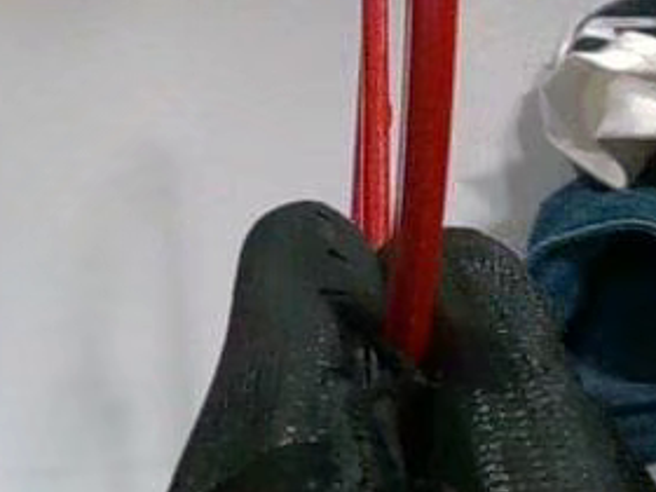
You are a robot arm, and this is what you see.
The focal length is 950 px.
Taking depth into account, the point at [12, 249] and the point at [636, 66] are 24 centimeters apart.
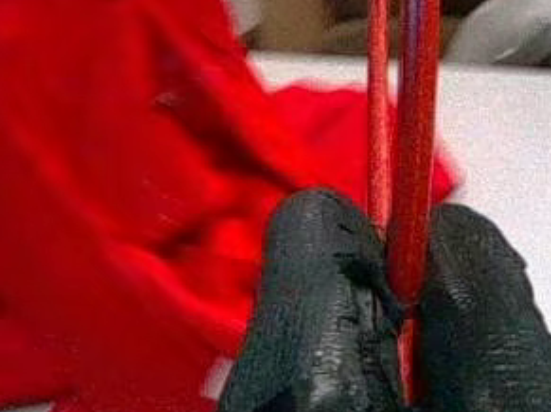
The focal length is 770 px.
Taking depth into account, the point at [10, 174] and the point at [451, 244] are 24 centimeters apart.
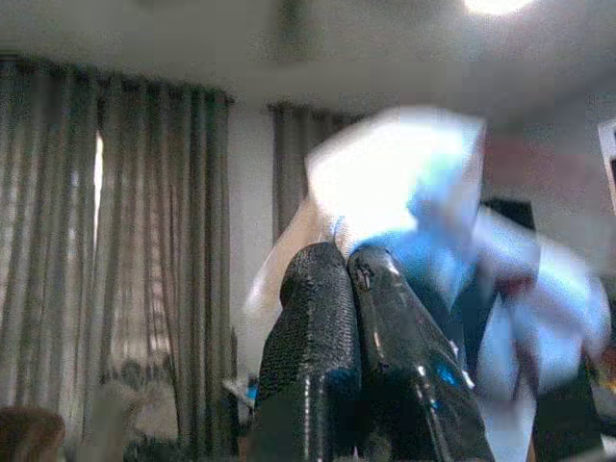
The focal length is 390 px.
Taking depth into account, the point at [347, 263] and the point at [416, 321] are 2 centimeters apart.
